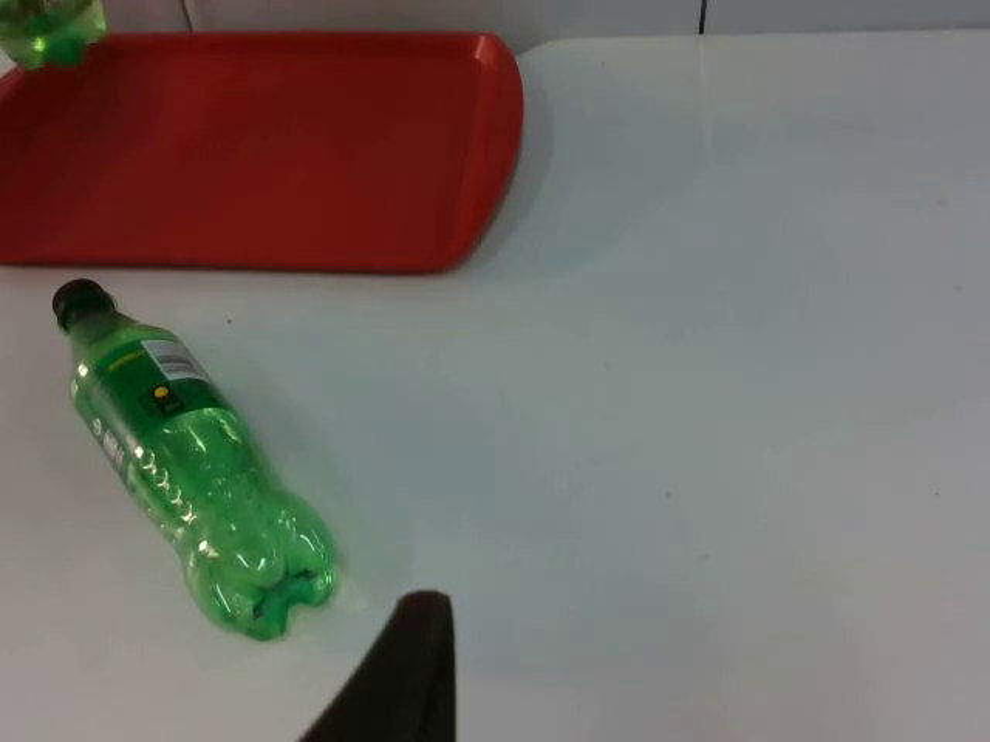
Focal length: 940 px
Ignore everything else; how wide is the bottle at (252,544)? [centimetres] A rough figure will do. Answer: 6 centimetres
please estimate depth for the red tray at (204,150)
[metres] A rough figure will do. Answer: 0.66 metres
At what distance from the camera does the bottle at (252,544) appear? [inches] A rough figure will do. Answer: 16 inches
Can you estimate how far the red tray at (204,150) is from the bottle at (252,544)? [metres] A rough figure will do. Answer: 0.36 metres
